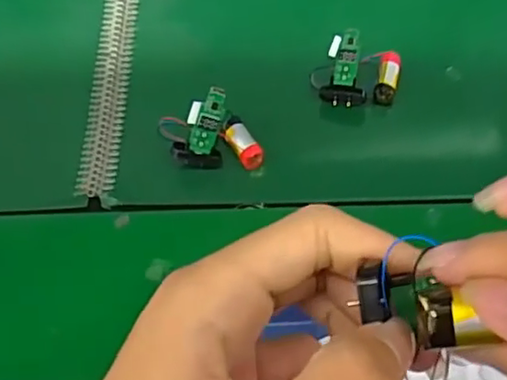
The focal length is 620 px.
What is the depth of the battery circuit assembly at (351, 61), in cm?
44.3
